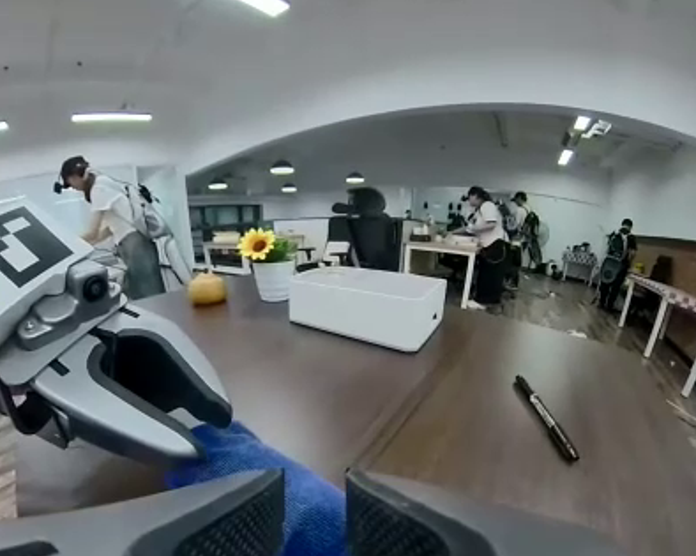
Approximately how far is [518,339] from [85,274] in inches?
23.92

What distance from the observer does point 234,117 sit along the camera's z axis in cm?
381.6

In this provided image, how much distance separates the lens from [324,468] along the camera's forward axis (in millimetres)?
179

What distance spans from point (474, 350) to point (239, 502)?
0.431m

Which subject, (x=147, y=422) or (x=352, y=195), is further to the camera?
(x=352, y=195)

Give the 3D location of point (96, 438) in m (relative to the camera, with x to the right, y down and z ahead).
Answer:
(-0.130, 0.075, 0.085)

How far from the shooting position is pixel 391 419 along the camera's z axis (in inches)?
9.69

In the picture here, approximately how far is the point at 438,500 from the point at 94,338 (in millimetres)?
198

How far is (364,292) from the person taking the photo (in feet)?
1.378

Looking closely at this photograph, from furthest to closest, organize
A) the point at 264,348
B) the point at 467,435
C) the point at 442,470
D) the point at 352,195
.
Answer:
1. the point at 352,195
2. the point at 264,348
3. the point at 467,435
4. the point at 442,470

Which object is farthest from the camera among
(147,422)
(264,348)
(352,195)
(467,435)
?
(352,195)

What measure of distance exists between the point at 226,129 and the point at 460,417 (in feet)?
16.229

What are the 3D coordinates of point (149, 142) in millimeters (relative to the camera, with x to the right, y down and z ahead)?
(-3538, -2734, 4147)

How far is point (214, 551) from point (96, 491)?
0.616ft

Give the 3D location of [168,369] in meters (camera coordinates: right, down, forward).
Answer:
(-0.122, 0.058, 0.150)

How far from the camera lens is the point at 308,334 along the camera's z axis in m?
0.453

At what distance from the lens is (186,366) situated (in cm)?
14.9

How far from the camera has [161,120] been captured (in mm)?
4241

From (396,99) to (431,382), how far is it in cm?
304.7

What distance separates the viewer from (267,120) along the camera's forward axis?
352.4cm

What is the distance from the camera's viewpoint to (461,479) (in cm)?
17.1

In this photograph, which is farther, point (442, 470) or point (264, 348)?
point (264, 348)

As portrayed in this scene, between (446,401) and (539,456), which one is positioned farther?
(446,401)
